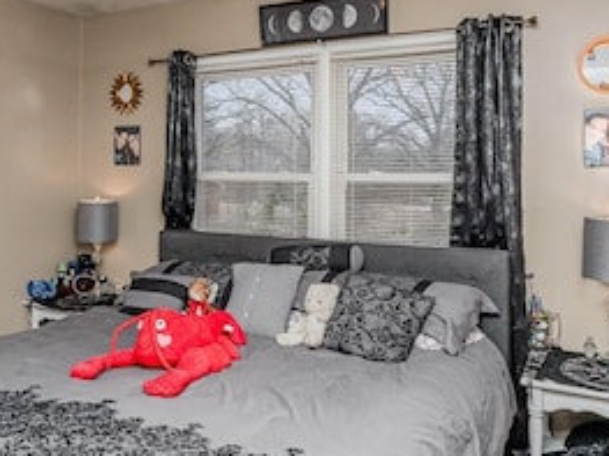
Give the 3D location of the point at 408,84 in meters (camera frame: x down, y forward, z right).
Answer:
(-0.85, 3.90, 0.59)

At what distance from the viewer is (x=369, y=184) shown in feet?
13.3

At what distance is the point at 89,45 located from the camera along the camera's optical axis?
4790 millimetres

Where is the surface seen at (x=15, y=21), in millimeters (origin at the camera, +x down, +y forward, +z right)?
(-1402, 4231, -1976)

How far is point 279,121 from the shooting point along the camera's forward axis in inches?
169

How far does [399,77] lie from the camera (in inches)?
155

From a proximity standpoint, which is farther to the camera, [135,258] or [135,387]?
[135,258]

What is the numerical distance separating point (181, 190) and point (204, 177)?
21cm

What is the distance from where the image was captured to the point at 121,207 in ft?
15.7

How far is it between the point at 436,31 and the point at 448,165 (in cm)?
75

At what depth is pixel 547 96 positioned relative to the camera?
3.54m

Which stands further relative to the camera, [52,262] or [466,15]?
[52,262]

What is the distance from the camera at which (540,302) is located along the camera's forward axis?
12.0 feet

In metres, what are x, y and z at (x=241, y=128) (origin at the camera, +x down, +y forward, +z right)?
(-0.68, 4.41, -0.43)

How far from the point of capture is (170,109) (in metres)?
4.42

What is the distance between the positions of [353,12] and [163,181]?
1742 mm

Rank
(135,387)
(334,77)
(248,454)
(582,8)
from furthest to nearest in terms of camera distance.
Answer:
1. (334,77)
2. (582,8)
3. (135,387)
4. (248,454)

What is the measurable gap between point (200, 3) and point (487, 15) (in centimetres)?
190

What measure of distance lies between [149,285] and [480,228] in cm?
178

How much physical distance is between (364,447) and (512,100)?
2.13 m

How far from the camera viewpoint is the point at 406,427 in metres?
2.27

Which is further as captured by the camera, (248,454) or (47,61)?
(47,61)

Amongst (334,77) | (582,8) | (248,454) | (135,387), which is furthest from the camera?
(334,77)
